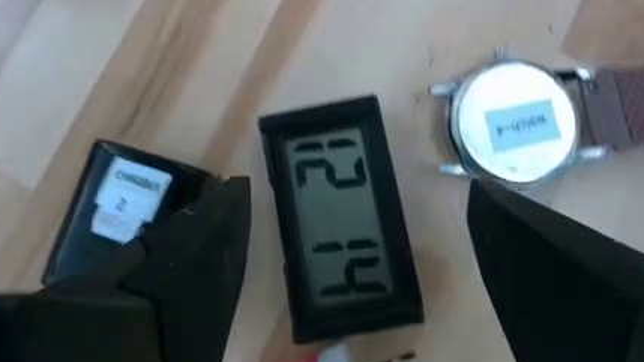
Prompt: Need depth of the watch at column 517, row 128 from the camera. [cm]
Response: 13.8 cm

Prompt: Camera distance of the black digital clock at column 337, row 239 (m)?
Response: 0.133 m

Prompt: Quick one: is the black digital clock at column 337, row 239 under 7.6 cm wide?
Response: yes

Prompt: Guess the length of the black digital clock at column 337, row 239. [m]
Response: 0.062 m

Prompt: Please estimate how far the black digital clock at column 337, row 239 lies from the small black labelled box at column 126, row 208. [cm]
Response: 5.5 cm

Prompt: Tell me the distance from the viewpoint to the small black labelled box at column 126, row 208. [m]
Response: 0.118 m

